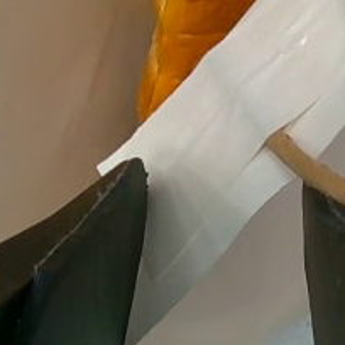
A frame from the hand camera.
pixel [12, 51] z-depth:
10.3 in
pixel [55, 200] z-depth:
12.4 in
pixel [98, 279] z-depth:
4.3 in
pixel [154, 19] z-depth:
13.1 in
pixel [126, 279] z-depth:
5.2 in
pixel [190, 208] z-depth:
5.8 in
